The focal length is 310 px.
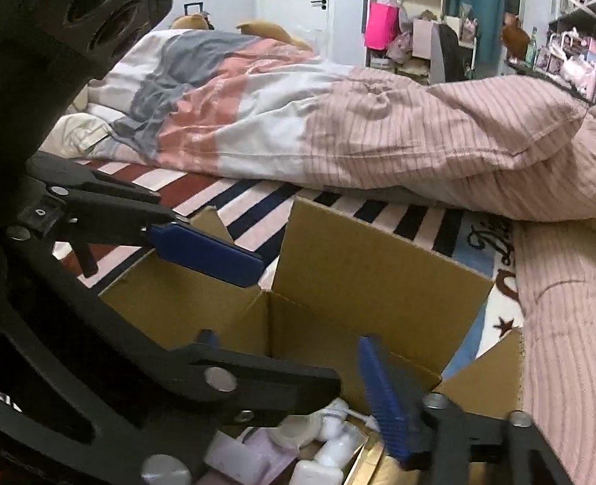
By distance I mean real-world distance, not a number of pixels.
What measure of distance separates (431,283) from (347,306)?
5.4cm

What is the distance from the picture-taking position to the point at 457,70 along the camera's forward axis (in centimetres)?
153.2

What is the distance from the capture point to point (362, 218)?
1.541 ft

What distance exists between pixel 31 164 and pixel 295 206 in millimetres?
144

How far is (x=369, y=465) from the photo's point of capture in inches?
7.49

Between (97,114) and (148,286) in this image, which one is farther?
(97,114)

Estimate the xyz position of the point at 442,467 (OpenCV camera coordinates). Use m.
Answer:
(0.032, 0.048, 0.049)

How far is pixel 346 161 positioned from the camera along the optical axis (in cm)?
44.2

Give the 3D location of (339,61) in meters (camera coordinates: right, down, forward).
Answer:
(0.419, -1.776, 2.669)

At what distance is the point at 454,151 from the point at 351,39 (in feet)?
9.22

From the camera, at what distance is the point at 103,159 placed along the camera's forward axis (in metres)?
0.60

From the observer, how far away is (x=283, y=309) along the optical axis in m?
0.21

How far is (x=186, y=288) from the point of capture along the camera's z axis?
6.47 inches

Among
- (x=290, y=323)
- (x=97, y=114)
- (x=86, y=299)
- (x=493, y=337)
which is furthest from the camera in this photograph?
(x=97, y=114)

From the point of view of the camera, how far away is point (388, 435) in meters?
0.07

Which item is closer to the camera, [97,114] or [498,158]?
[498,158]

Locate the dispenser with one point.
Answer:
(300, 430)

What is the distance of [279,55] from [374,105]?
1.107ft
